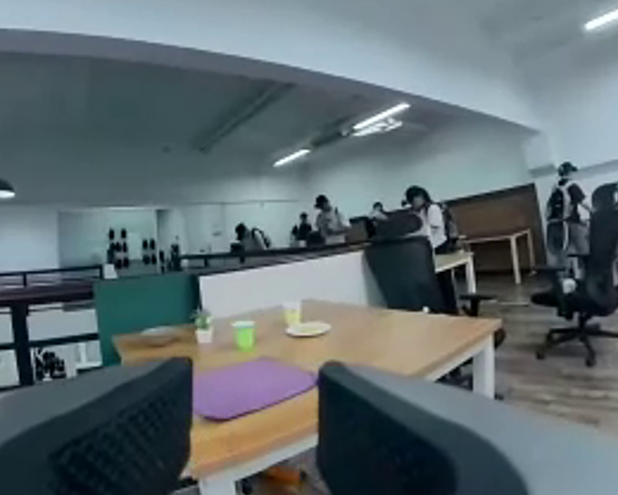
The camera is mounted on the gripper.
**distance from camera to pixel column 448, row 289? Round it. Use a full sentence.**
Looking through the camera, pixel column 448, row 289 is about 2.4 m away.

**I want the one farther from the camera, pixel column 438, row 41 or pixel column 274, row 55. Use a full sentence.**
Depth comparison of pixel column 438, row 41 and pixel column 274, row 55: the farther is pixel column 438, row 41.

**please estimate depth for pixel column 55, row 39
Round it. Use a full sentence.**
The distance between the lens and pixel column 55, row 39 is 1.2 m.

**Assess if pixel column 393, row 198 is at a larger distance from the camera than pixel column 443, row 267. (Y/N)**
Y

**Estimate the distance between the camera and pixel column 15, row 65. Round it. Use a full sentence.**
Along the camera's viewing axis, pixel column 15, row 65 is 2.8 m out.

**If I drew a straight line from pixel column 55, row 39 to pixel column 15, row 65, how long would it be? Round it. Use a full sentence.**
Pixel column 55, row 39 and pixel column 15, row 65 sit about 2.7 m from each other.

**How much is the distance from pixel column 448, row 289 to pixel column 393, row 198? Round it. Use a full sentence.**
Measured point to point, pixel column 448, row 289 and pixel column 393, row 198 are 4.0 m apart.

**How far is pixel column 274, row 55 to pixel column 443, row 267? Round it. Reply in plain English.**
Straight-line distance, pixel column 274, row 55 to pixel column 443, row 267: 1.9 m.

